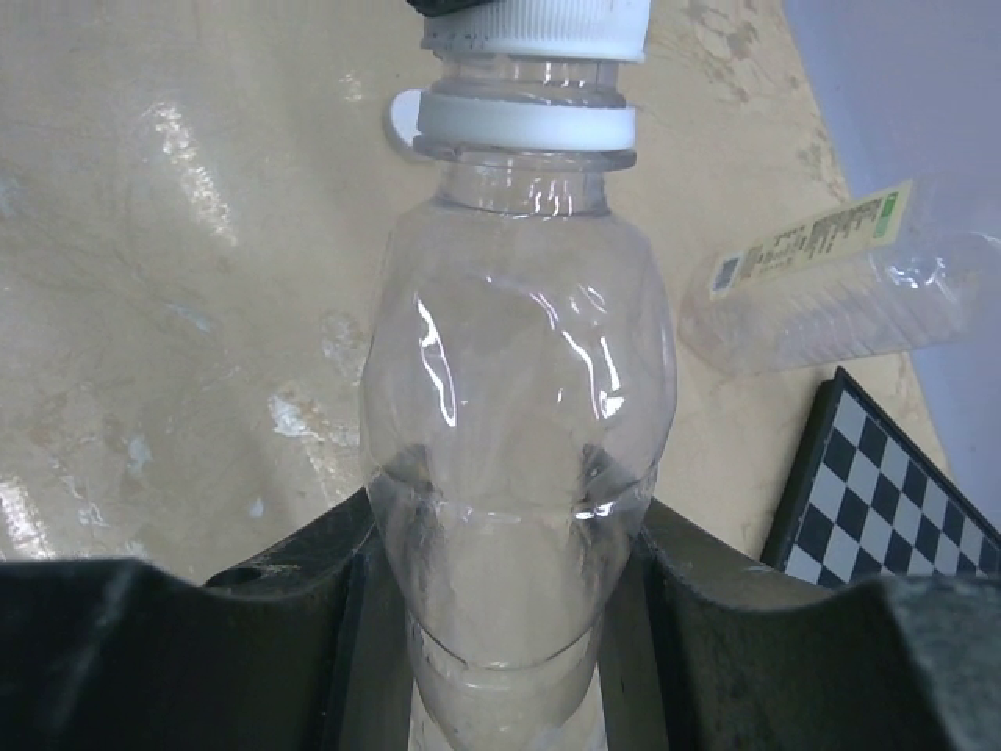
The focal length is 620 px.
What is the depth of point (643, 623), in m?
0.075
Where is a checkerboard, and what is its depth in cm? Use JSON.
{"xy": [867, 509], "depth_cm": 51.2}
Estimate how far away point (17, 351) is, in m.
0.270
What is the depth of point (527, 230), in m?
0.082
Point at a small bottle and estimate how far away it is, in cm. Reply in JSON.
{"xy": [881, 274], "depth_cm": 33.1}
